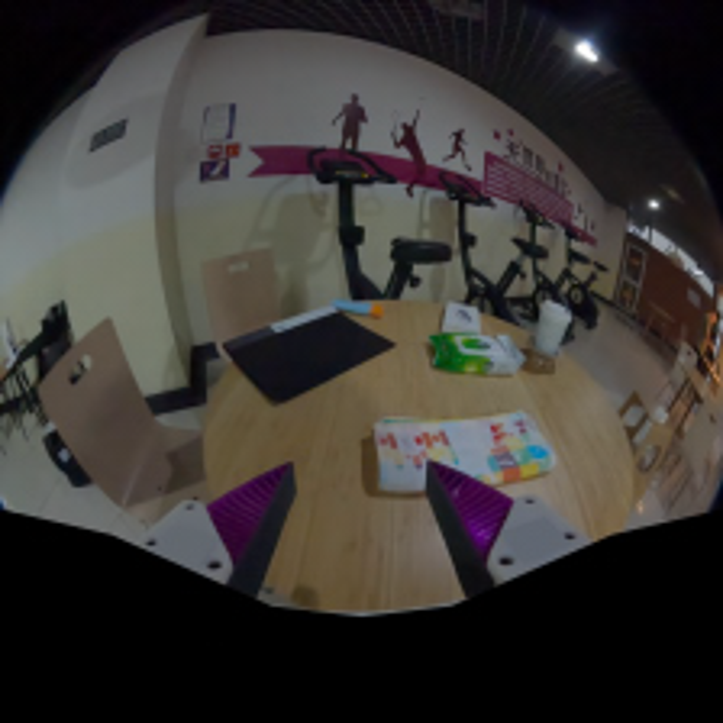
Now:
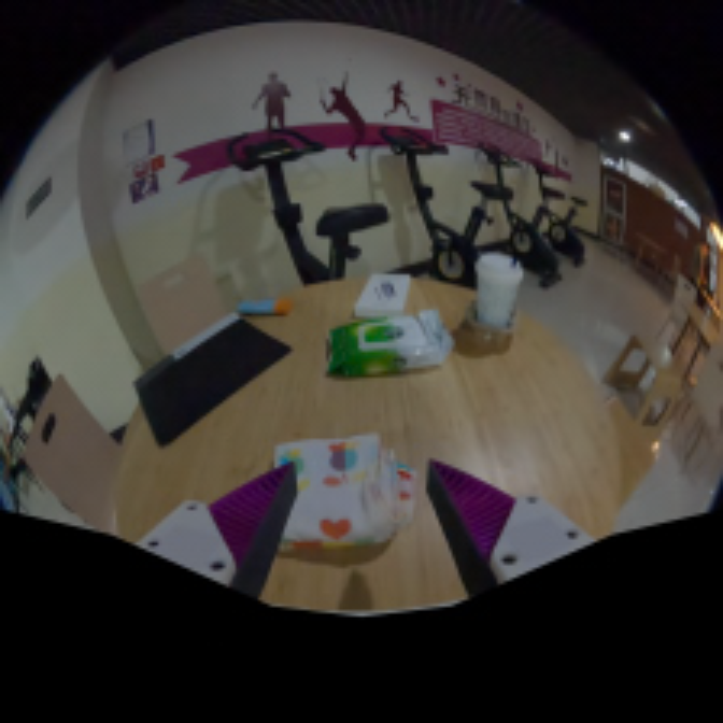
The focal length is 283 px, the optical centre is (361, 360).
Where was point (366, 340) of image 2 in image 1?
[464, 346]
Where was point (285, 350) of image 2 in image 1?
[390, 344]
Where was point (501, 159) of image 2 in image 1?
[537, 219]
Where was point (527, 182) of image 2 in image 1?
[556, 243]
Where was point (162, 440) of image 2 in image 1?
[275, 398]
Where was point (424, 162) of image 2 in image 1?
[471, 212]
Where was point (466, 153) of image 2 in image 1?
[507, 208]
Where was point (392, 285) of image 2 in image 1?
[466, 313]
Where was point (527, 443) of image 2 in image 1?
[575, 431]
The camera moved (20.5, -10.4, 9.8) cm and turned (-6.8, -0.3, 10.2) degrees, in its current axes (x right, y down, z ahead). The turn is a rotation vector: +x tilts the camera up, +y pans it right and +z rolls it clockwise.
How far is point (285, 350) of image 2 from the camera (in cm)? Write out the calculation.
Same point in image 1: (390, 344)
Lens distortion: small
With the camera's turn undone = (390, 344) rotated by (6.8, 0.3, -10.2) degrees = (386, 305)
Disparity in x = 386 − 285 = 101 px
Pixels from centre = 386 − 361 = 25 px
Depth = (focal length × move right − pixels from centre × move ahead) / disparity = (283 × 20.5 − 25 × 9.8) / 101 = (5801.5 − 245) / 101 = 5556.5 / 101 = 55.0 cm
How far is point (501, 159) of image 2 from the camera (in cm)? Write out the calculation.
Same point in image 1: (537, 219)
Lens distortion: too large to triangulate
Depth ≈ 218.4 cm
